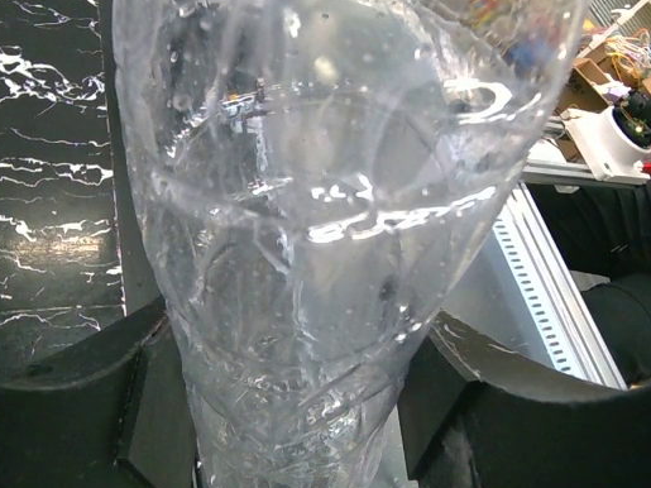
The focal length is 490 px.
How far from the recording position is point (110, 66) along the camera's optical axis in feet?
1.78

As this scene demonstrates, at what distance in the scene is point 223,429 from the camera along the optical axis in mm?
107

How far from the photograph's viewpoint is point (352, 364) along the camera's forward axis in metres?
0.09

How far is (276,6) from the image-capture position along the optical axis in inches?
2.51

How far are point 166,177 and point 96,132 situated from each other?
1.584 feet

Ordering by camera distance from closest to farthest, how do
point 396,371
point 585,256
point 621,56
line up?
1. point 396,371
2. point 585,256
3. point 621,56

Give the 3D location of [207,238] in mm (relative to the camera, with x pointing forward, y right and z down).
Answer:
(78, -19, -1)

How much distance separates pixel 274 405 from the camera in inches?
3.88

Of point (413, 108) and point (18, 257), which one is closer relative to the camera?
point (413, 108)

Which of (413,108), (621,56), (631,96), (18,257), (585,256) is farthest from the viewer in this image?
(621,56)

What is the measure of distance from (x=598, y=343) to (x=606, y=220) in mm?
339

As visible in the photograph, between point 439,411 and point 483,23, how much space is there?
0.206 feet

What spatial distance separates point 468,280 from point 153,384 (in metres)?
0.61

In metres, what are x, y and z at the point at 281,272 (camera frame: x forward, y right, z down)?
(0.079, -0.007, 0.004)

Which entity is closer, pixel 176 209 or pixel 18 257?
pixel 176 209

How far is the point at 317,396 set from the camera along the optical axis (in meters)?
0.10

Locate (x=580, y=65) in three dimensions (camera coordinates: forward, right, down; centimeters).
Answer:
(217.7, 113.5, -79.5)

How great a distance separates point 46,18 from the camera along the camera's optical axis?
0.53m

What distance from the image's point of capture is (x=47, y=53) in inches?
20.16

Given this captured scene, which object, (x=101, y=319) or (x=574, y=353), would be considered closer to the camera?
(x=101, y=319)

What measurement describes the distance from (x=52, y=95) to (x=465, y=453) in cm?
54.5

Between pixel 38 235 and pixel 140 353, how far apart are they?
1.328 ft

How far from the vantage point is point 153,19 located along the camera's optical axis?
0.07 meters
